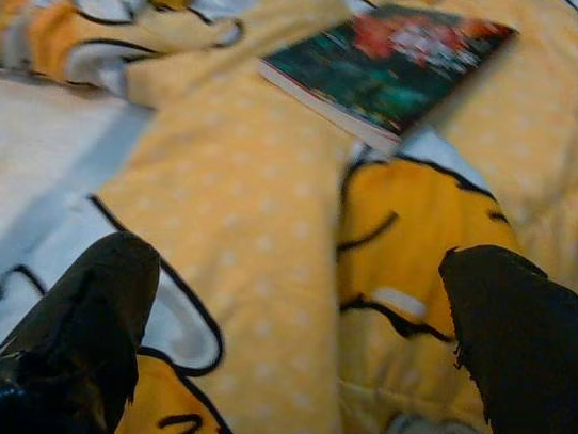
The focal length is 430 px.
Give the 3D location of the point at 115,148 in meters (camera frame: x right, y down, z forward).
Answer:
(-0.164, -0.064, 0.399)

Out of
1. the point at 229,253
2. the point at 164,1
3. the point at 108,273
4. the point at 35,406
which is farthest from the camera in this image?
the point at 164,1

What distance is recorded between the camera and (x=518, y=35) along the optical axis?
1.281 feet

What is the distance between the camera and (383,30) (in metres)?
0.402

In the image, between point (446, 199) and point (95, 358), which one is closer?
point (95, 358)

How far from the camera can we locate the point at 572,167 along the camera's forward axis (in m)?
0.316

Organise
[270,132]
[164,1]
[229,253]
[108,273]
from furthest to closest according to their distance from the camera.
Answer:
[164,1]
[270,132]
[229,253]
[108,273]

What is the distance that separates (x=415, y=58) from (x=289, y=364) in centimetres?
26.8

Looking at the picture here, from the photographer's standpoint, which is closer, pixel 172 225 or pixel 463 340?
pixel 463 340

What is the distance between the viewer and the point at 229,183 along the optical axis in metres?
0.302

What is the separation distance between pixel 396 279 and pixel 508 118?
0.162 metres

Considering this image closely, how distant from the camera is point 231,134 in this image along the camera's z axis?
32.2 centimetres

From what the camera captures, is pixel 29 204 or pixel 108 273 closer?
pixel 108 273

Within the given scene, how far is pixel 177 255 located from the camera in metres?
0.285

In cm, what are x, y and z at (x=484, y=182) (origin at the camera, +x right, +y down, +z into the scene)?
(13.1, -2.3, 29.3)

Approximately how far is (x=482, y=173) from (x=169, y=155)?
9.17 inches

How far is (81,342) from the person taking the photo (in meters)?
0.063

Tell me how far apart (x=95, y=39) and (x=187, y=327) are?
0.314 meters

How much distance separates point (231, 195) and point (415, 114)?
144mm

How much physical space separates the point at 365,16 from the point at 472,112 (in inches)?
6.08

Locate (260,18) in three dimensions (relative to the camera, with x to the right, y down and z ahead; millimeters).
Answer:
(-25, -176, 380)

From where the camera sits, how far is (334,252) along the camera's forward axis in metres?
0.270

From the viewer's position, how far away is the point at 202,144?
32.9cm
